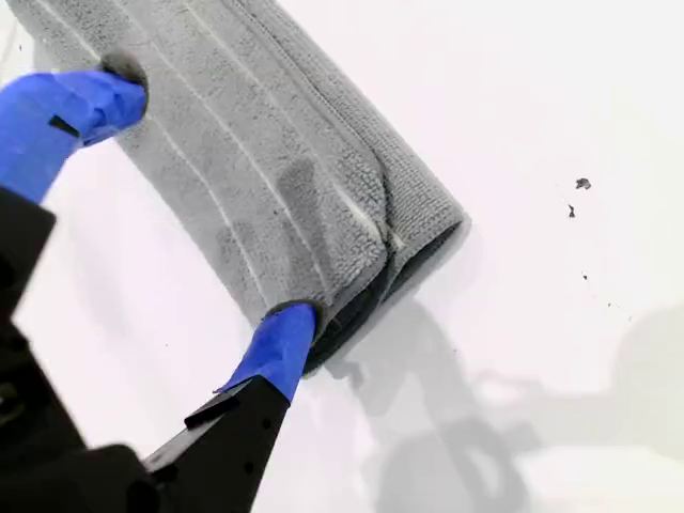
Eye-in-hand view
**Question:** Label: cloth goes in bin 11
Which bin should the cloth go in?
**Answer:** The cloth should go in bin 11.

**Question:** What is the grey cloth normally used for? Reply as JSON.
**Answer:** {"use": "wiping and drying surfaces"}

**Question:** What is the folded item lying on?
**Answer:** A white surface

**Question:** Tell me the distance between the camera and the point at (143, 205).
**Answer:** Approximately 10.6 in.

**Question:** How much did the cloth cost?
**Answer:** Can't tell from the photo

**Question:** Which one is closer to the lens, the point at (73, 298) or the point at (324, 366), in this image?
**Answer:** The point at (324, 366) is closer.

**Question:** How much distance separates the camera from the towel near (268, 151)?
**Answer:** About 7.1 in from the camera.

